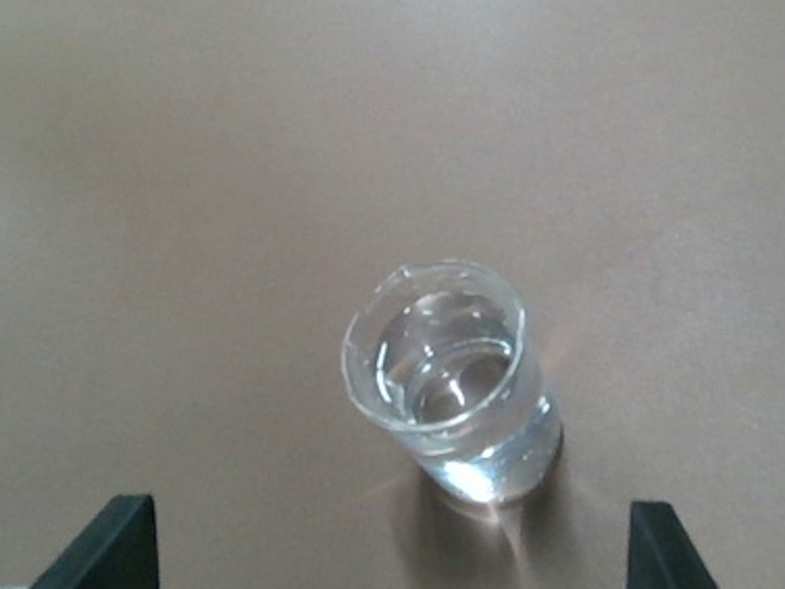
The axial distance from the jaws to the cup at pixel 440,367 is 3.8 inches.
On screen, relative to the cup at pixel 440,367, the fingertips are lower.
